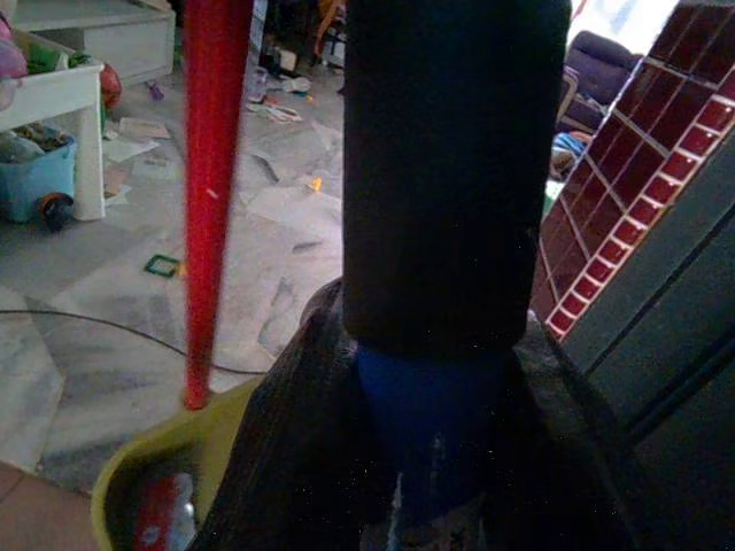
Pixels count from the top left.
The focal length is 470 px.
> Depth-wise, which is further back, the spot at [178, 533] or the spot at [44, 191]?
the spot at [44, 191]
> Between the spot at [249, 324] and the spot at [705, 348], which is at greater depth?
the spot at [249, 324]
> dist the spot at [249, 324] to the spot at [190, 468]?
23.5 inches
> How far away does the spot at [639, 247] sit from the point where this was shot?
14.3 inches
